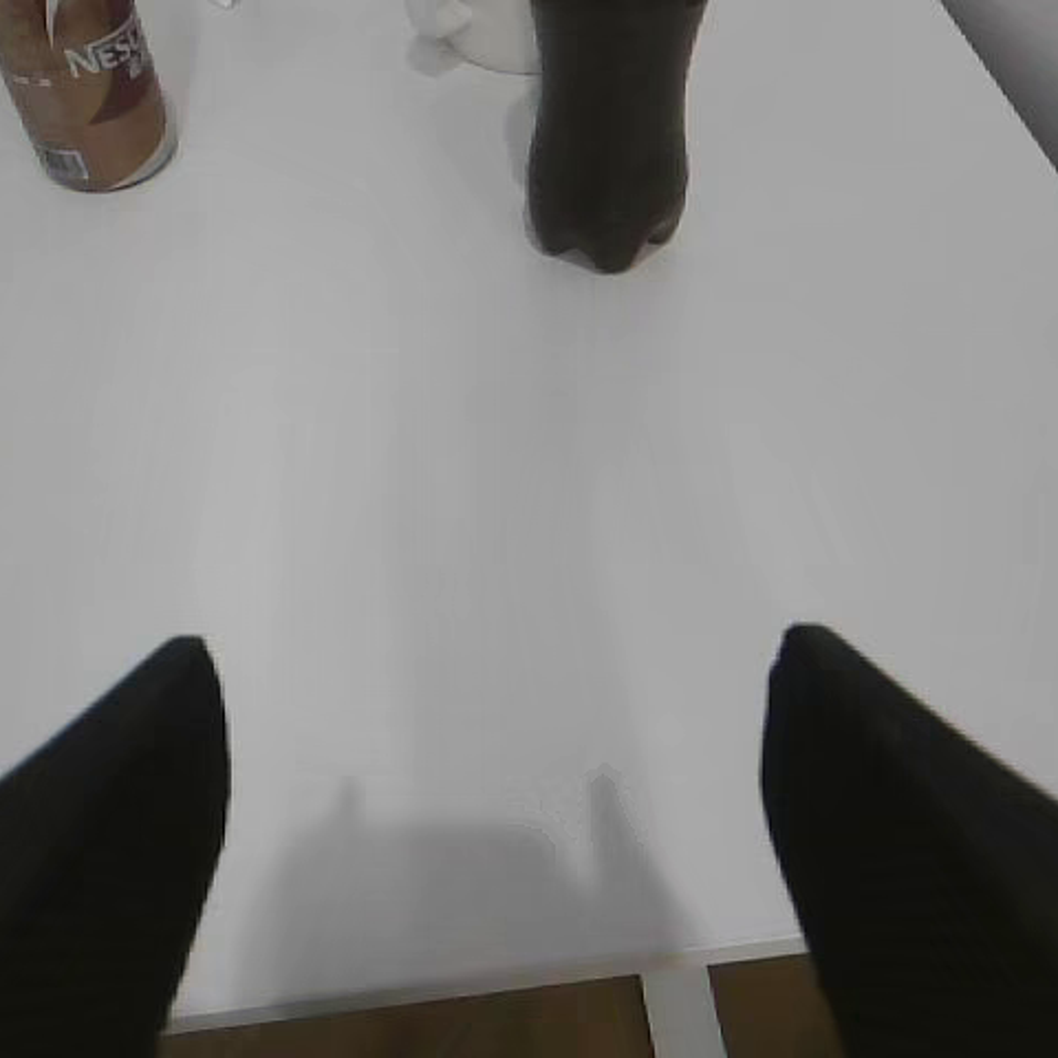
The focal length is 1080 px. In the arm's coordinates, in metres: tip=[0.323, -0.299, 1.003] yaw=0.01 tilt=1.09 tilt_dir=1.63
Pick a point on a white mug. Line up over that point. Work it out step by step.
White mug: pixel (490, 31)
Where the gripper would land: (555, 1049)
Error right in the picture ~ -0.011 m
Error up in the picture ~ 0.403 m
Picture right, in the arm's axes = (cos(yaw), sin(yaw)) = (cos(0.01), sin(0.01)) = (1.000, 0.010)
Picture up, in the arm's axes = (-sin(yaw), cos(yaw)) = (-0.010, 1.000)
Move = error right * picture right + error up * picture up = -0.011 * (1.000, 0.010) + 0.403 * (-0.010, 1.000) = (-0.015, 0.403) m
Goal = tip + move = (0.323, -0.299) + (-0.015, 0.403) = (0.308, 0.104) m
Distance to move = sqrt((-0.015)**2 + 0.403**2) = 0.403 m
Lined up already (within 0.02 m)? 0.403 >= 0.02, so no
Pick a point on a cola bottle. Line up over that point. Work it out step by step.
Cola bottle: pixel (607, 170)
Where the gripper would land: (555, 1049)
Error right in the picture ~ 0.031 m
Error up in the picture ~ 0.264 m
Picture right, in the arm's axes = (cos(yaw), sin(yaw)) = (cos(0.01), sin(0.01)) = (1.000, 0.010)
Picture up, in the arm's axes = (-sin(yaw), cos(yaw)) = (-0.010, 1.000)
Move = error right * picture right + error up * picture up = 0.031 * (1.000, 0.010) + 0.264 * (-0.010, 1.000) = (0.028, 0.264) m
Goal = tip + move = (0.323, -0.299) + (0.028, 0.264) = (0.351, -0.035) m
Distance to move = sqrt(0.028**2 + 0.264**2) = 0.265 m
Lined up already (within 0.02 m)? 0.265 >= 0.02, so no
